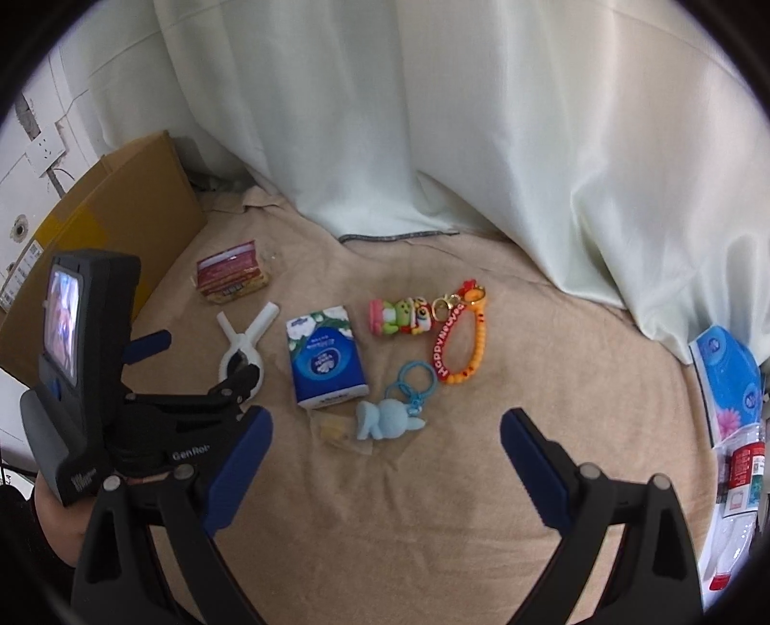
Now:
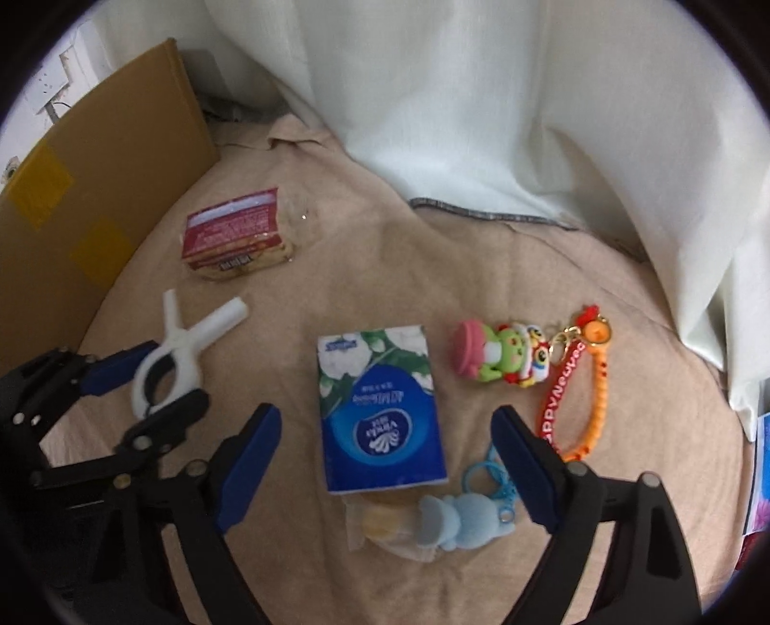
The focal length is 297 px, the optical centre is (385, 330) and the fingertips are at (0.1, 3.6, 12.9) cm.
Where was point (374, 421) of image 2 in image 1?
[319, 356]
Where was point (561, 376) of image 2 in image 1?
[444, 325]
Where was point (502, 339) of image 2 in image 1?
[395, 306]
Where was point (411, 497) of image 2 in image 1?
[351, 409]
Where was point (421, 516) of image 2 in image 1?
[357, 417]
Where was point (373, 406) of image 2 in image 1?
[318, 348]
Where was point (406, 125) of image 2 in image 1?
[334, 187]
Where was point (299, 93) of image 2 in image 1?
[261, 172]
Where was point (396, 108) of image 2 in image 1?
[326, 177]
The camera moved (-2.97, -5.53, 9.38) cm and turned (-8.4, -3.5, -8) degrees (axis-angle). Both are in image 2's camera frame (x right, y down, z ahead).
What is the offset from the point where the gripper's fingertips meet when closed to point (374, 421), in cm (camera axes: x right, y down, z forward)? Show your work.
Match in image 1: (319, 356)
Lens distortion: small
With the camera's turn undone = (319, 356) rotated by (8.4, 3.5, 8) degrees = (338, 304)
Disparity in y = 304 - 421 = -117 px
Pixels from centre = 304 - 330 = -26 px
Depth = (focal length * move down - pixels from centre * move ahead) / disparity = (297 * (-5.53) - (-26) * 9.38) / (-117) = (-1642.41 - (-243.88)) / (-117) = -1398.53 / (-117) = 12.0 cm
Right of the camera = (x - centre x) * depth / focal length = (374 - 385) * 12.0 / 297 = -0.4 cm
Down from the camera = (y - centre y) * depth / focal length = (421 - 330) * 12.0 / 297 = 3.7 cm
Offset = (right, down, depth) - fingertips = (-0.4, 3.7, 12.0) - (0.1, 3.6, 12.9) = (-0.5, 0.1, -0.9) cm
Is that point where the fingertips would close? yes
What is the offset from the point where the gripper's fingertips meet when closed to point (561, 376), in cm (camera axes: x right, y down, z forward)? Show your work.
Match in image 1: (444, 325)
Lens distortion: too large to triangulate
Depth ~ 13.9 cm
Right of the camera ~ 9.5 cm
Down from the camera ~ 2.5 cm
Offset = (right, down, depth) - fingertips = (9.5, 2.5, 13.9) - (0.1, 3.6, 12.9) = (9.4, -1.1, 1.0) cm
Is that point where the fingertips would close? no
